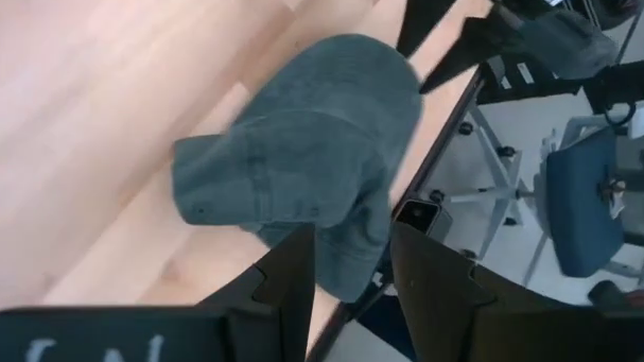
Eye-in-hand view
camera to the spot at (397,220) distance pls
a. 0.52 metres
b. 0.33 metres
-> b. 0.33 metres
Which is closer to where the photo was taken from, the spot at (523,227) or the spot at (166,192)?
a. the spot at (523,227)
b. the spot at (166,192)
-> b. the spot at (166,192)
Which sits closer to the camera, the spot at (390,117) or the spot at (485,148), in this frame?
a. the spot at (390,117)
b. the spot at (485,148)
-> a. the spot at (390,117)
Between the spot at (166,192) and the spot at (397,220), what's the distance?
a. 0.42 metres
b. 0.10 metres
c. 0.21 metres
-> c. 0.21 metres
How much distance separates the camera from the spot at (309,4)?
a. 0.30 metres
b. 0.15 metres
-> a. 0.30 metres
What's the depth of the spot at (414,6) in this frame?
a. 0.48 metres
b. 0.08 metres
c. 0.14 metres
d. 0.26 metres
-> d. 0.26 metres
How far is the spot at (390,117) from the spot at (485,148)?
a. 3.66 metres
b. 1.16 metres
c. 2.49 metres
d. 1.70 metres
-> d. 1.70 metres
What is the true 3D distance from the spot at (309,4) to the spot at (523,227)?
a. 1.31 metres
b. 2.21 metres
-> b. 2.21 metres
